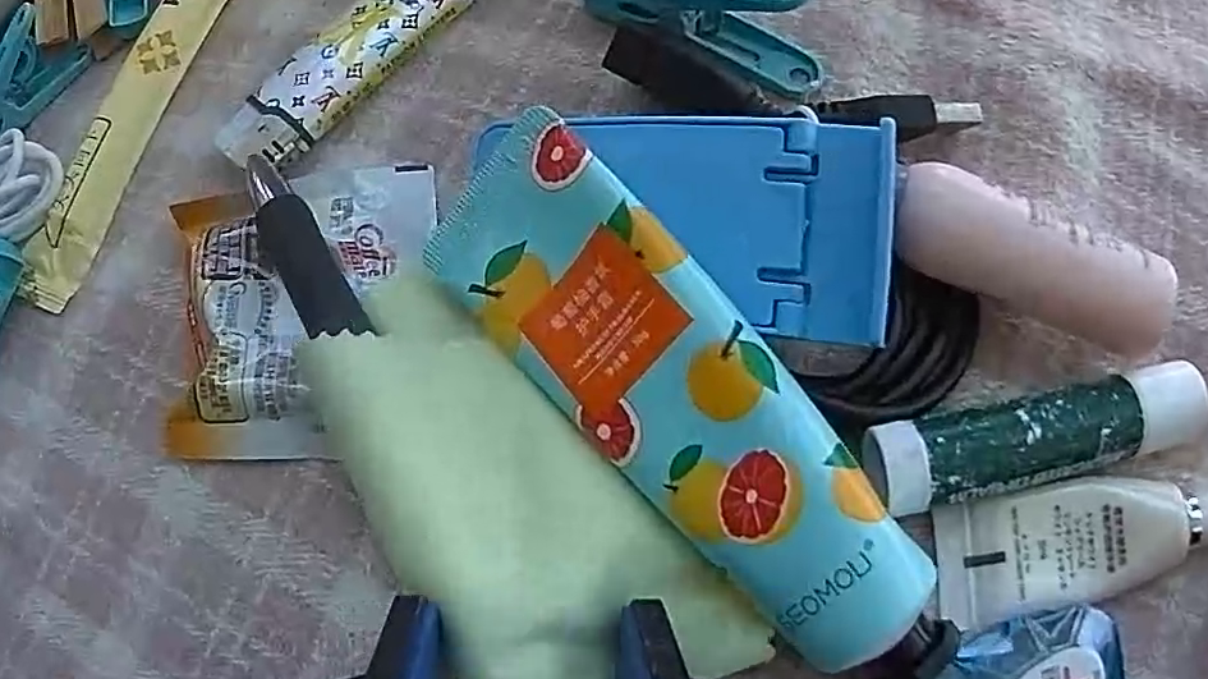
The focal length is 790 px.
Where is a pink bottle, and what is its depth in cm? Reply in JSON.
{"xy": [960, 229], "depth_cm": 11.2}
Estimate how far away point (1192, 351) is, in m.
0.117
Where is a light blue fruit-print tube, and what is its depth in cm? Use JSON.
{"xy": [570, 275], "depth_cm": 12.8}
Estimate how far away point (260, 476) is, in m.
0.148
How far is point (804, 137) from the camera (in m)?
0.115
